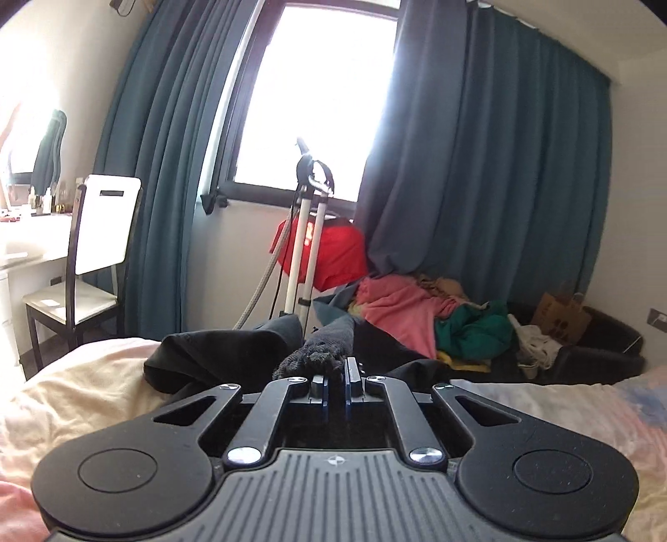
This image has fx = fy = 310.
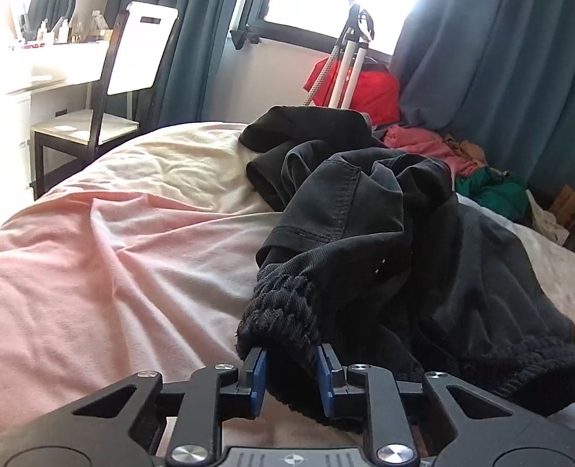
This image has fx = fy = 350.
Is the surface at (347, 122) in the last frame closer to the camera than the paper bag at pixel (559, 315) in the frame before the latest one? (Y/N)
Y
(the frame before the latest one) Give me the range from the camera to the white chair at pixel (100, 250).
90.7cm
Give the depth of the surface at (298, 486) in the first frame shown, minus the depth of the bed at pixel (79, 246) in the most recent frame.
-24.1cm
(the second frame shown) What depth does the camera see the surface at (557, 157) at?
150.6cm
